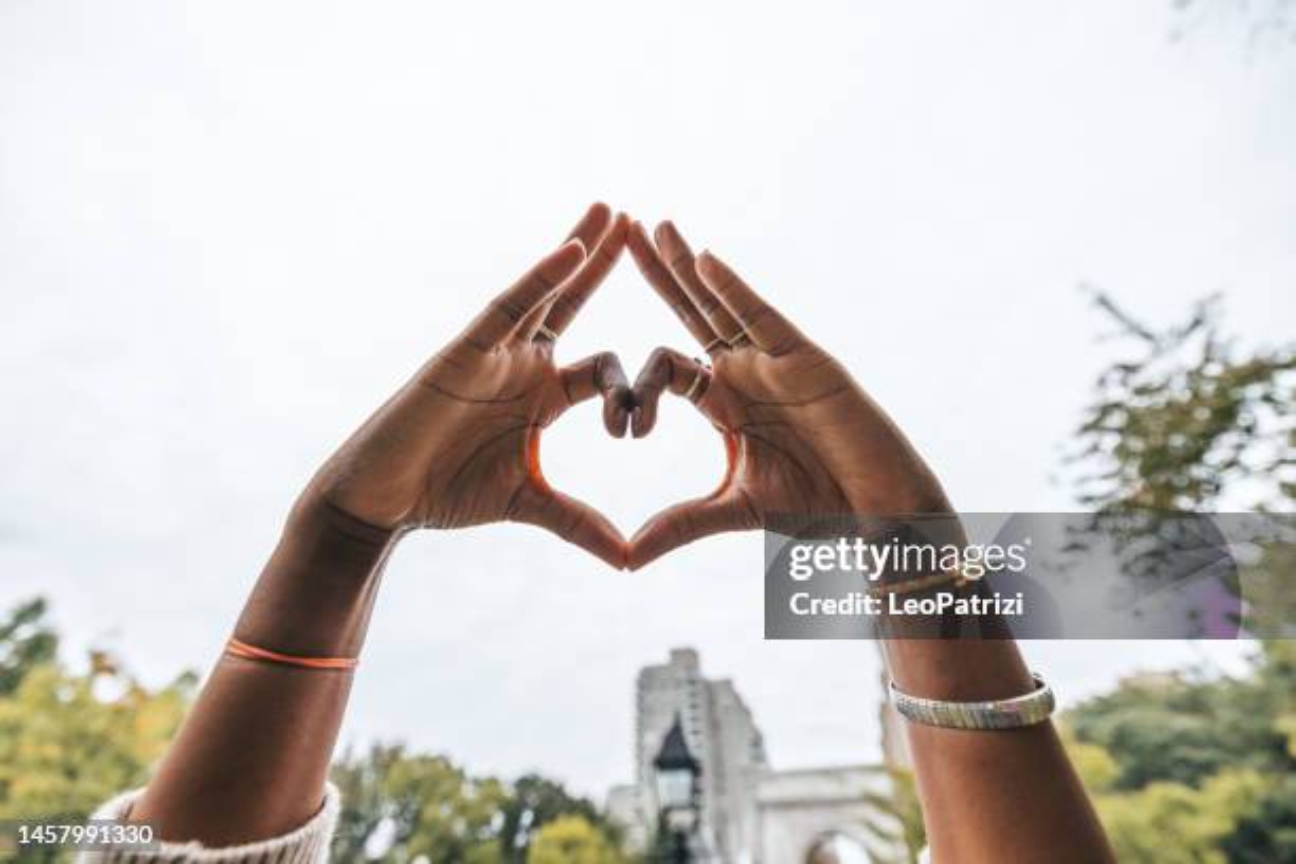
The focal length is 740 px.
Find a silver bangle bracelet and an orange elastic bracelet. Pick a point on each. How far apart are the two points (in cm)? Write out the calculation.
Silver bangle bracelet: at (979, 710), depth ≈ 32.3 cm
Orange elastic bracelet: at (289, 659), depth ≈ 31.3 cm
Difference in the image plane ≈ 29.9 cm
Depth difference = 32.3 - 31.3 = 1.0 cm
Straight-line distance = √(difference in the image plane² + depth difference²) = √(29.9² + 1.0²) = 29.9 cm
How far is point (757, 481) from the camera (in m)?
0.44
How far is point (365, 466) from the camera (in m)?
0.34
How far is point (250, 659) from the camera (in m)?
0.31
